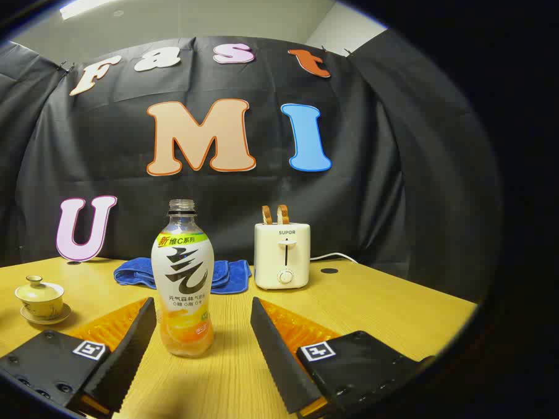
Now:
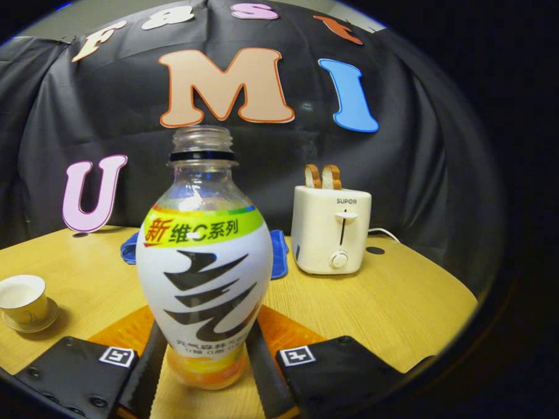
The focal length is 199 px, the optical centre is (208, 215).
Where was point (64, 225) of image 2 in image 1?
[58, 254]
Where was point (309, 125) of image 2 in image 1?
[268, 170]
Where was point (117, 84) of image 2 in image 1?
[109, 130]
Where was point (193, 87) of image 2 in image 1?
[174, 139]
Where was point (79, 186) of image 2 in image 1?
[72, 220]
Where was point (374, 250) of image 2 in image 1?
[328, 270]
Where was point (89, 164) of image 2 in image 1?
[82, 201]
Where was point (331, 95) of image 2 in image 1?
[288, 140]
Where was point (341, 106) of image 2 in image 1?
[297, 150]
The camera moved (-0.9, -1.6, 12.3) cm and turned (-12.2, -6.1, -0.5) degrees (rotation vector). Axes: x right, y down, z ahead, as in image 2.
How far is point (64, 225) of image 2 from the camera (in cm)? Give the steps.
Same point in image 1: (58, 254)
Lens distortion: too large to triangulate
Depth ≈ 71.7 cm
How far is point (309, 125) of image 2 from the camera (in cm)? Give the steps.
Same point in image 1: (268, 170)
Lens distortion: too large to triangulate
Depth ≈ 49.1 cm
